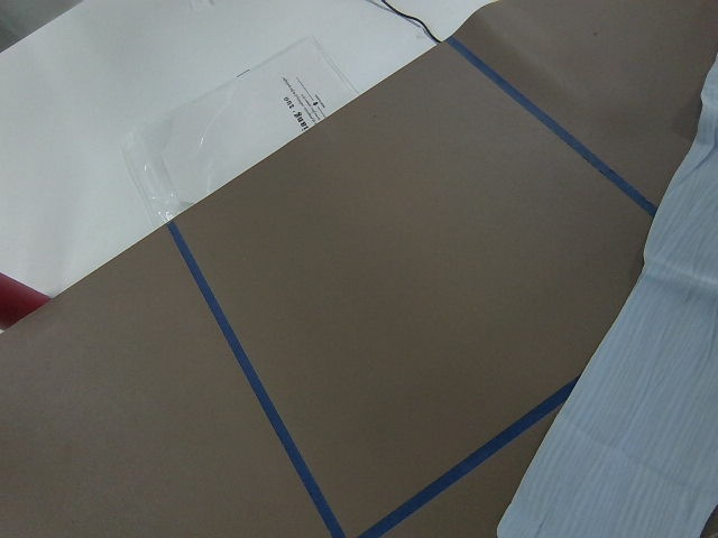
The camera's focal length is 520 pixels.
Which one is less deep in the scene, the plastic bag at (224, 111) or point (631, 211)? The closer one is point (631, 211).
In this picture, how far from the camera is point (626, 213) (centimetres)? Roughly 49.7 centimetres from the viewpoint.
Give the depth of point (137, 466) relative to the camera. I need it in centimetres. 49.2 centimetres from the camera.
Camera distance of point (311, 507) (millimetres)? Maybe 447 millimetres.
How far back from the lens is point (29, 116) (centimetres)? 90.1 centimetres or so.
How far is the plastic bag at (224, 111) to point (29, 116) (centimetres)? Approximately 37.7 centimetres.
